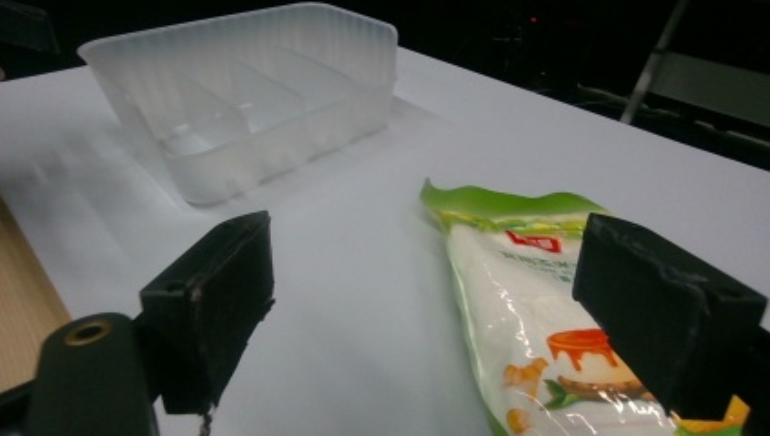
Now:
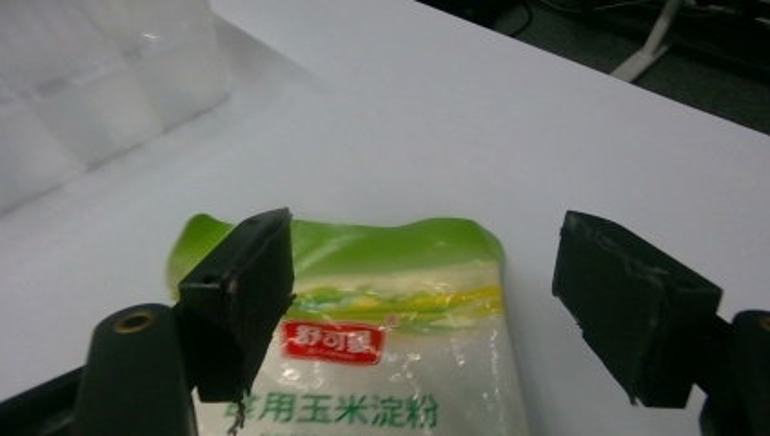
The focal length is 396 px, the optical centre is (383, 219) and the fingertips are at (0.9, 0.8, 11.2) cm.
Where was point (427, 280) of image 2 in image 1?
[572, 217]
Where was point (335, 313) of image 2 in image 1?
[525, 231]
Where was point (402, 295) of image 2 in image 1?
[562, 223]
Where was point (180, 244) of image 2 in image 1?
[422, 195]
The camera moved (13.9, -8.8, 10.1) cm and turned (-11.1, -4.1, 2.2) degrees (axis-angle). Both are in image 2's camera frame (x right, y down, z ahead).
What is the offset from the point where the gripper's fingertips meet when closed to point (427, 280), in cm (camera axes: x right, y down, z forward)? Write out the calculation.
Same point in image 1: (572, 217)
Lens distortion: small
Without the rotation = (572, 217) rotated by (11.1, 4.1, -2.2) degrees = (611, 129)
Parallax in x = 611 − 427 = 184 px
Pixels from centre = 611 − 383 = 228 px
Depth = (focal length × move right − pixels from centre × move ahead) / parallax = (396 × 13.9 − 228 × 10.1) / 184 = (5504.4 − 2302.8) / 184 = 3201.6 / 184 = 17.4 cm
Right of the camera = (x − centre x) × depth / focal length = (427 − 383) × 17.4 / 396 = 1.9 cm
Down from the camera = (y − centre y) × depth / focal length = (280 − 219) × 17.4 / 396 = 2.7 cm
From the fingertips = (right, down, depth) − fingertips = (1.9, 2.7, 17.4) − (0.9, 0.8, 11.2) = (1.0, 1.9, 6.2) cm
Between the fingers? no
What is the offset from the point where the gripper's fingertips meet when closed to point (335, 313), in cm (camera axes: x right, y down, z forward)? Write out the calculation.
Same point in image 1: (525, 231)
Lens distortion: small
Without the rotation = (525, 231) rotated by (11.1, 4.1, -2.2) degrees = (559, 147)
Parallax in x = 559 − 335 = 224 px
Pixels from centre = 559 − 383 = 176 px
Depth = (focal length × move right − pixels from centre × move ahead) / parallax = (396 × 13.9 − 176 × 10.1) / 224 = (5504.4 − 1777.6) / 224 = 3726.8 / 224 = 16.6 cm
Right of the camera = (x − centre x) × depth / focal length = (335 − 383) × 16.6 / 396 = -2.0 cm
Down from the camera = (y − centre y) × depth / focal length = (313 − 219) × 16.6 / 396 = 3.9 cm
From the fingertips = (right, down, depth) − fingertips = (-2.0, 3.9, 16.6) − (0.9, 0.8, 11.2) = (-2.9, 3.1, 5.4) cm
Between the fingers? no
